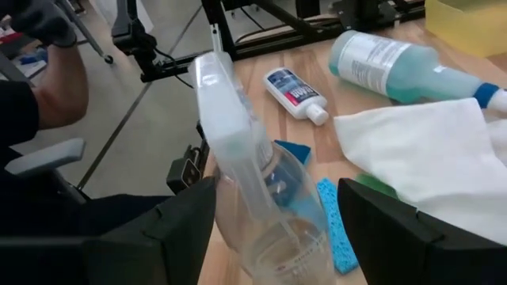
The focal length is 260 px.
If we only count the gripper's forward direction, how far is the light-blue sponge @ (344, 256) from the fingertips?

Roughly 111 mm ahead of the tips.

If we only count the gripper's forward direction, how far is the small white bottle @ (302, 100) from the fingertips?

Roughly 352 mm ahead of the tips.

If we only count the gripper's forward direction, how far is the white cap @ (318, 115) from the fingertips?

Roughly 317 mm ahead of the tips.

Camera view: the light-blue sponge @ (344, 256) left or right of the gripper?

For the light-blue sponge @ (344, 256), it's right.

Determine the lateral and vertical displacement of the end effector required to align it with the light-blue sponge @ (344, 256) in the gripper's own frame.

Move the gripper 83 mm to the right and 146 mm down.

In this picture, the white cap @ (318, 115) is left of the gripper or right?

Pretty sure it's right.

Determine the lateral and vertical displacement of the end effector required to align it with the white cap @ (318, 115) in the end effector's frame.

The in-plane displacement from the gripper axis to the white cap @ (318, 115) amounts to 94 mm to the right and 48 mm down.

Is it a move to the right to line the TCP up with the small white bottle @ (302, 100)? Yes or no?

Yes.

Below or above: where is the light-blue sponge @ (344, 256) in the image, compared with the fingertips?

In the image, the light-blue sponge @ (344, 256) is below the fingertips.

